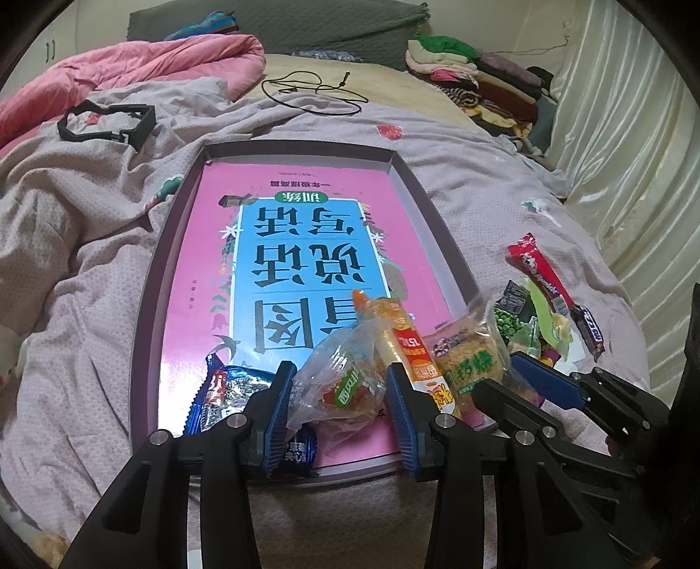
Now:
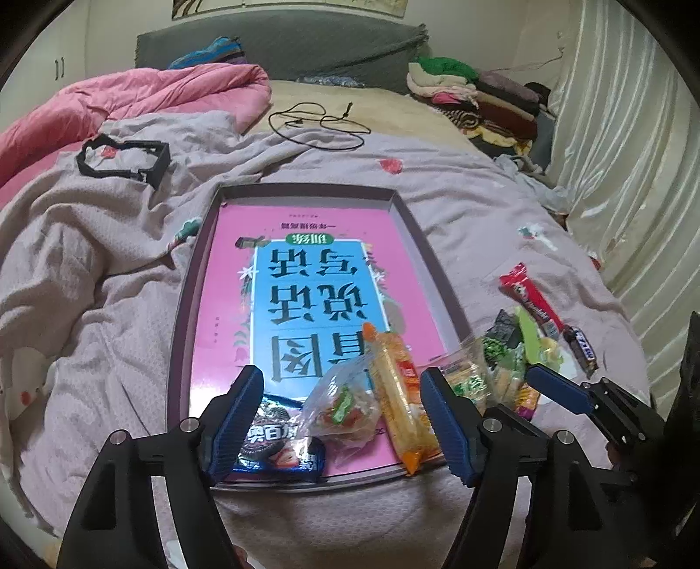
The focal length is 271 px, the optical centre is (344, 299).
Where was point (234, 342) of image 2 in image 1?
[211, 307]
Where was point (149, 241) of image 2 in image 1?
[128, 204]
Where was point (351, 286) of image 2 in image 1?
[346, 246]
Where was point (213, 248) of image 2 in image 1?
[194, 207]
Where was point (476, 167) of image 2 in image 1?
[476, 141]
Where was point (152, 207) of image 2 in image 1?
[132, 168]
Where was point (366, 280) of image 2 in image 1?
[363, 241]
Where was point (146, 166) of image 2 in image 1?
[129, 127]
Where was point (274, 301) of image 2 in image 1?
[260, 261]
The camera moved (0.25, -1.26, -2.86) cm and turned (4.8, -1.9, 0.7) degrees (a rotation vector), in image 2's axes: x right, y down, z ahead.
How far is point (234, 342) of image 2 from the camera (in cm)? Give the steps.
Same point in image 1: (211, 307)
Lens distortion: too large to triangulate
Estimated depth ≈ 19.7 cm
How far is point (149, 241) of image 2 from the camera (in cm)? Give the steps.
Same point in image 1: (128, 204)
Lens distortion: too large to triangulate
Estimated depth ≈ 23.0 cm
